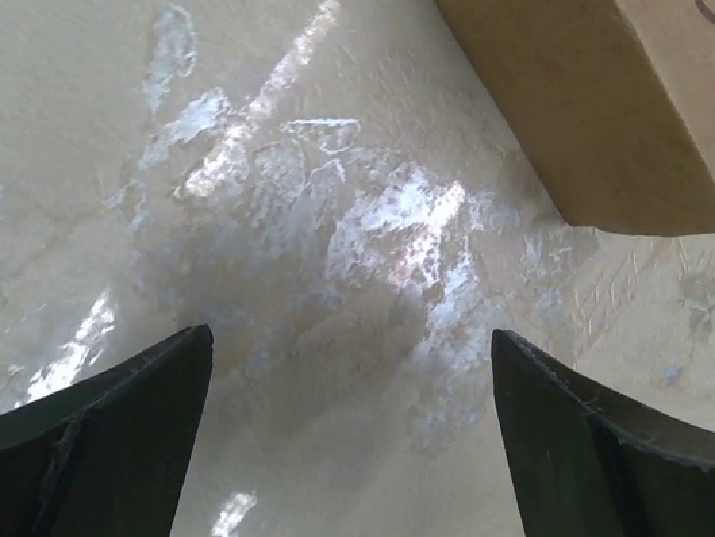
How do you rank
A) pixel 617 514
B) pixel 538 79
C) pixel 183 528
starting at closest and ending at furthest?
pixel 617 514 → pixel 538 79 → pixel 183 528

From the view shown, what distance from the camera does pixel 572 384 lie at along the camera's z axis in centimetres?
10.1

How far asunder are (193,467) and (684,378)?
192 mm

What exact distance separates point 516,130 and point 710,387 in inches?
5.46

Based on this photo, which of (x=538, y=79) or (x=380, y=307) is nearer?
(x=538, y=79)

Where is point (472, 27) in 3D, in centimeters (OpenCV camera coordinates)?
(3.7, -7.8, 16.6)

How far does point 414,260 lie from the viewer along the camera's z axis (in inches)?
7.15

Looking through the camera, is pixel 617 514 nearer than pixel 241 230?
Yes

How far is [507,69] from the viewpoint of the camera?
16.4cm

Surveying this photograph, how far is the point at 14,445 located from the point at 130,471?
1.26 inches

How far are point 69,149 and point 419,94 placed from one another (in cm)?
11.0

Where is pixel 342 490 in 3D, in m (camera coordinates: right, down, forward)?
(-0.005, 0.076, 0.184)

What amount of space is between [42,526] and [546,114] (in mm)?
158

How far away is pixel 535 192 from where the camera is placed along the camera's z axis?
18.9cm

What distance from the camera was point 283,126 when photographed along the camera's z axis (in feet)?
0.552

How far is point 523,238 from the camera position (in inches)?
7.47

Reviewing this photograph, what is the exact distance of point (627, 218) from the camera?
15.8 centimetres

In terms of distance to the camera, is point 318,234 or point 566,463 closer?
point 566,463

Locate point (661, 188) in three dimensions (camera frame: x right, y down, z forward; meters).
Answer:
(0.082, -0.021, 0.137)

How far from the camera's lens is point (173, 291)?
166mm

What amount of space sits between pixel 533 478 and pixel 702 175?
3.24 inches

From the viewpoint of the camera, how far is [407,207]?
0.179 m

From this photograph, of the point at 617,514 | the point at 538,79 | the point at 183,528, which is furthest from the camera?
the point at 183,528
